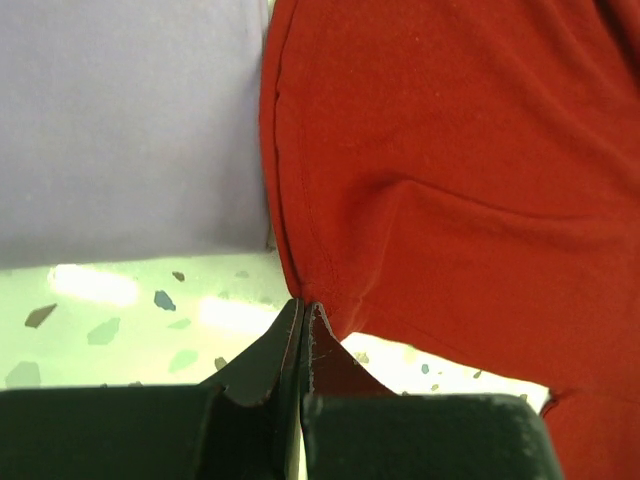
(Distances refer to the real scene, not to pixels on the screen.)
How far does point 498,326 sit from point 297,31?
0.278 metres

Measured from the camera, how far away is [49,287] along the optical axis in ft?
0.710

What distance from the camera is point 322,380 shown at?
7.6 centimetres

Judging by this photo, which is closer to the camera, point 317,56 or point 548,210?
point 317,56

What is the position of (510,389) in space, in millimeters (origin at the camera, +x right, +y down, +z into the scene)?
(170, 135, 356)

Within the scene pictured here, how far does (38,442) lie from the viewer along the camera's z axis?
30 mm

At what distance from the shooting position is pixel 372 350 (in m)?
0.295

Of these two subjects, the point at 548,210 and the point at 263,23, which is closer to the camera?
the point at 263,23

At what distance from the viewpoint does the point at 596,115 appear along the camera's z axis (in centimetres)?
34.0

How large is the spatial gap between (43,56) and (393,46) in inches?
8.05

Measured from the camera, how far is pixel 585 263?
1.189ft

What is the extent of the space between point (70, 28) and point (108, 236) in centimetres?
10.2

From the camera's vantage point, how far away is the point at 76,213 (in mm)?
192

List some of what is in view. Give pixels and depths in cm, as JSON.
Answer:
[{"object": "lavender shirt", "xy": [131, 120], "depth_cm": 19.9}, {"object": "red shirt", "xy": [460, 180], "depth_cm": 30.1}]

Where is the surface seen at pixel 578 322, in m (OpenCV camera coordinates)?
(0.240, 0.076, 0.368)

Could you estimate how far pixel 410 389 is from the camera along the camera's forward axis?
311mm

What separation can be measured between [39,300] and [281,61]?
0.194 meters

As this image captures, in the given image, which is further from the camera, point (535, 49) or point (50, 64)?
point (535, 49)
